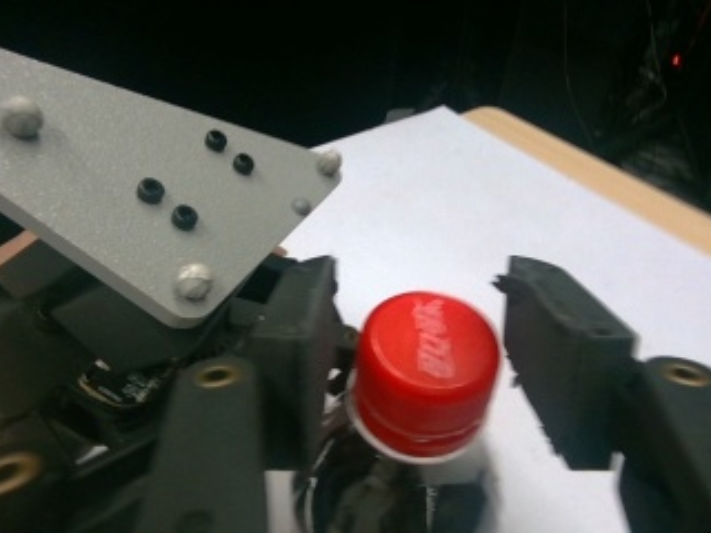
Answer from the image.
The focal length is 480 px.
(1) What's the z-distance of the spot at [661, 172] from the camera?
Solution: About 161.8 centimeters.
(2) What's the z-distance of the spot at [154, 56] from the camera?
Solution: About 81.9 centimeters.
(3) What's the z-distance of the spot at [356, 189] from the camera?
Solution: About 47.1 centimeters.
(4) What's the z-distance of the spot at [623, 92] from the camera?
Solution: About 156.8 centimeters.
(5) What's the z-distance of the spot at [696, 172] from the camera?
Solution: About 152.5 centimeters.
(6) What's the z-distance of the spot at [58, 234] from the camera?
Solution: About 6.6 centimeters.
